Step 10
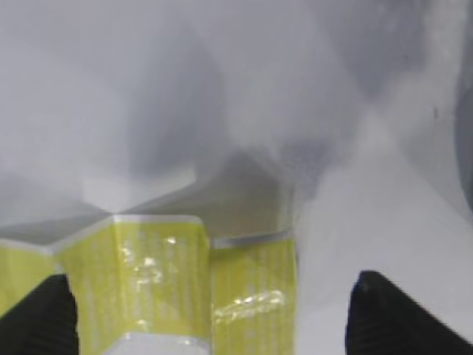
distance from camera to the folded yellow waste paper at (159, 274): 5.9 inches
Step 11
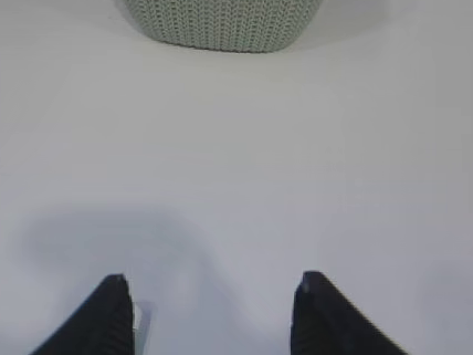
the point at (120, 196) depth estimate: 12.7 inches
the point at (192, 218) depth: 12.5 inches
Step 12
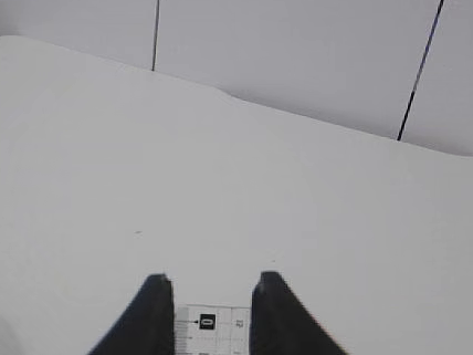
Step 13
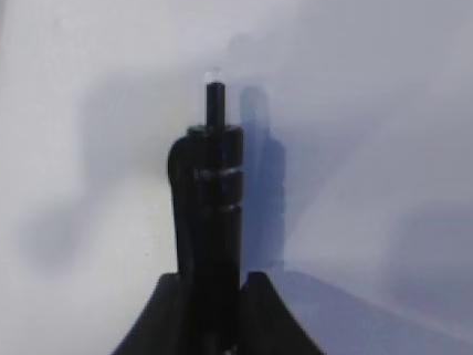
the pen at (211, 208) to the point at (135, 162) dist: 1.3 inches
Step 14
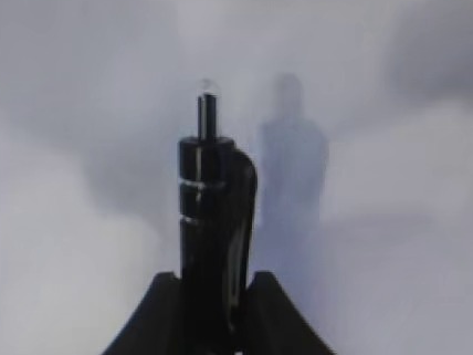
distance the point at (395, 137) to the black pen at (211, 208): 2.5 inches
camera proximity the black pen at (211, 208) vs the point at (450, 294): the black pen at (211, 208)
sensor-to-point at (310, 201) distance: 5.8 inches
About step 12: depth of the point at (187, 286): 16.2 inches
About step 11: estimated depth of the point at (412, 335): 11.5 inches
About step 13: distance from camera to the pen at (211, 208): 4.1 inches
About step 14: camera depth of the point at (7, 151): 5.5 inches
